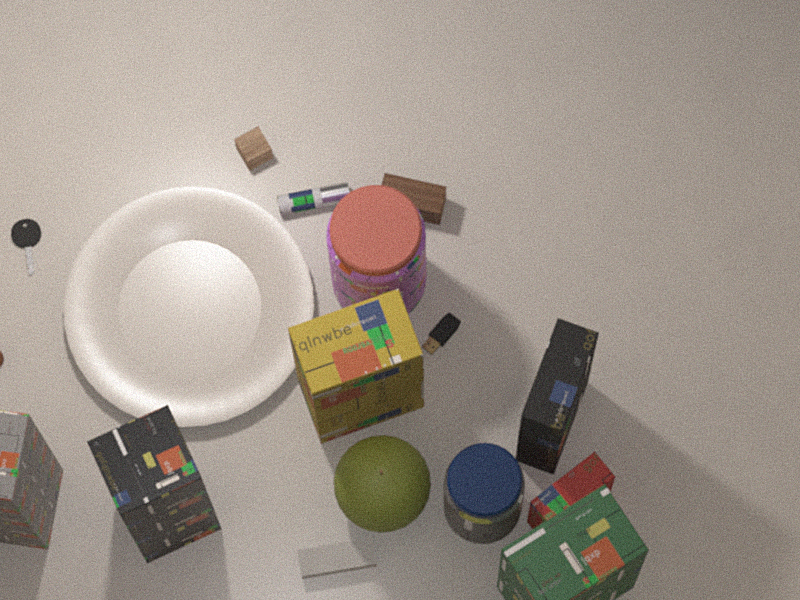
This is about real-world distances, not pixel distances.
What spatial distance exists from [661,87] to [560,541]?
0.497 metres

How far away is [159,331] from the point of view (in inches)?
89.92

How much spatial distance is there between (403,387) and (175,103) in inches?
14.66

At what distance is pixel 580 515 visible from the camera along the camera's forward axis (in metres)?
2.063

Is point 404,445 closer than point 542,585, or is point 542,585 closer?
point 542,585

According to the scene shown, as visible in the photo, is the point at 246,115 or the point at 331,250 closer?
the point at 331,250

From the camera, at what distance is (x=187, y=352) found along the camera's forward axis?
2.278 metres

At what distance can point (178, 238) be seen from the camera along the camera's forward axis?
7.571ft

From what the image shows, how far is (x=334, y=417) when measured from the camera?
2.186m

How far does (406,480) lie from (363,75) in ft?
1.327

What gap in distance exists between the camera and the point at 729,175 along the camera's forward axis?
2.323 metres

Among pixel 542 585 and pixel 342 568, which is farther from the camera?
pixel 342 568

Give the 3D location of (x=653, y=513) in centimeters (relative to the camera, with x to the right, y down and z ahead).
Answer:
(22.0, 18.6, 223.5)

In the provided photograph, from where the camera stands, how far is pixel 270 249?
7.535ft

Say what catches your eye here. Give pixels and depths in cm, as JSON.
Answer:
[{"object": "box", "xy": [155, 484], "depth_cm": 204.2}, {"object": "battery", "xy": [312, 198], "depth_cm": 230.3}]

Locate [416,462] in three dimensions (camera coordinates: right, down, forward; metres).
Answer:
(0.014, 0.138, 2.185)

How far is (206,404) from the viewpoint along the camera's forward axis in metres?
2.256

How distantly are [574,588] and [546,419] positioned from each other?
0.142 meters
